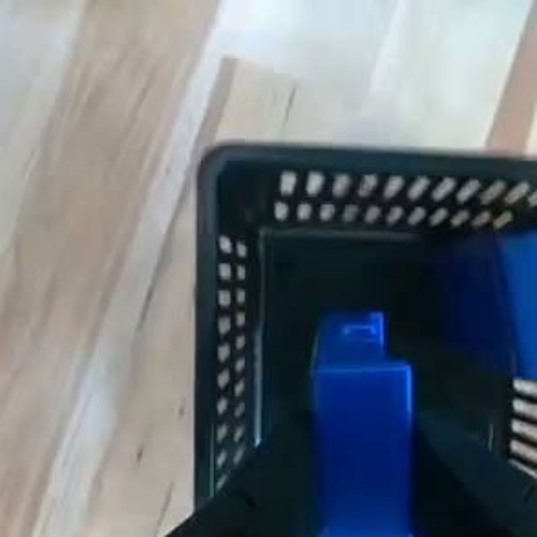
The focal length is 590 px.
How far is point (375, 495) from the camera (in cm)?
9.4
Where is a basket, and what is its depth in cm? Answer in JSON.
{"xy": [326, 220], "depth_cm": 18.2}
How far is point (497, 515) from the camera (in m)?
0.066
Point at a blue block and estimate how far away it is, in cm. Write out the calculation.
Pixel: (362, 384)
Edge pixels: (318, 438), (411, 438)
Size in pixels = 411 − 318 = 93 px
True size ≈ 1.5 cm
Distance from the camera = focal length × true size / size in pixels = 590 × 1.5 / 93 = 9.5 cm
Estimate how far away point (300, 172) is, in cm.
14.2
